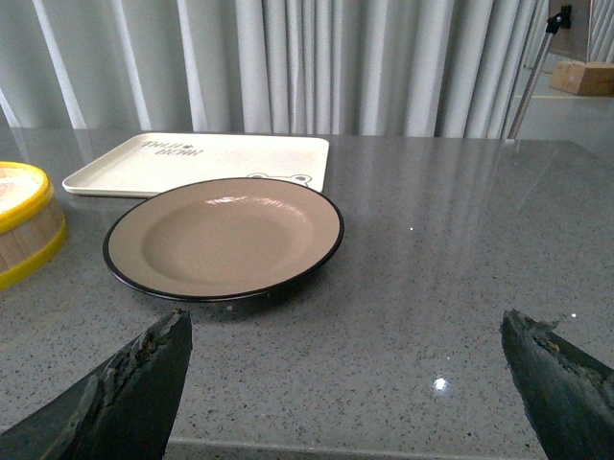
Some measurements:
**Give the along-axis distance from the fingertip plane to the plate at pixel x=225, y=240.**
Roughly 27.1 cm

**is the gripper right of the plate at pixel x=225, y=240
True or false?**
True

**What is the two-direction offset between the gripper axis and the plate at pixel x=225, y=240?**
9.5 cm to the left, then 13.8 cm down

